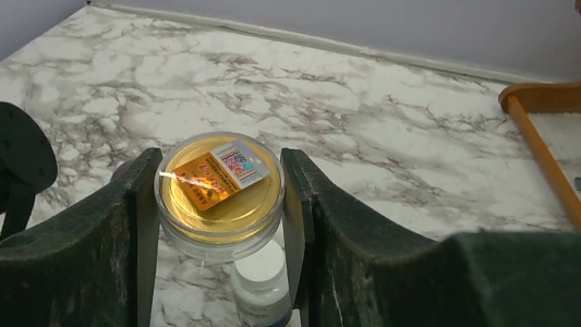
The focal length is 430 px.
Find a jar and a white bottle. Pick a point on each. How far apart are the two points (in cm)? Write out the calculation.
Jar: at (227, 232), depth: about 12.0 cm
White bottle: at (258, 276), depth: about 31.9 cm
Gap across the image: about 9.4 cm
Depth gap = 31.9 - 12.0 = 19.9 cm
Total distance = sqrt(gap across the image^2 + depth gap^2) = sqrt(9.4^2 + 19.9^2) = 22.0 cm
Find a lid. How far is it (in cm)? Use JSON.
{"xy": [242, 216], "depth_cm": 12.3}
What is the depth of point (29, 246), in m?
0.07
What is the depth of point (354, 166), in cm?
50.5
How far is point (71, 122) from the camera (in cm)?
61.0
